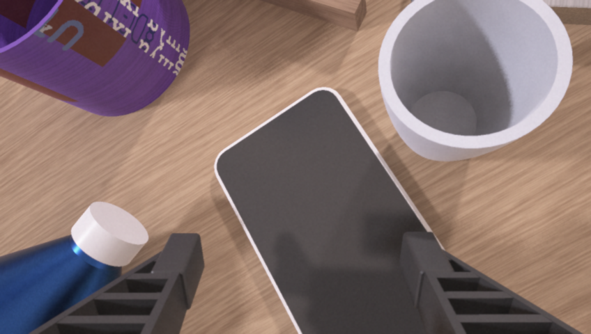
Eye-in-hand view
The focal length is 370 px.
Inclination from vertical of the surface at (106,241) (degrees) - 56 degrees
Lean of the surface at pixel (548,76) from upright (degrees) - 2 degrees
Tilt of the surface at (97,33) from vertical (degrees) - 0 degrees
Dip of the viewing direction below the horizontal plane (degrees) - 73 degrees
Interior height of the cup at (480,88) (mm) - 64 millimetres
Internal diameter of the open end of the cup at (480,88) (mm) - 46 millimetres
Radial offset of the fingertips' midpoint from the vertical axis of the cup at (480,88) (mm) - 78 millimetres
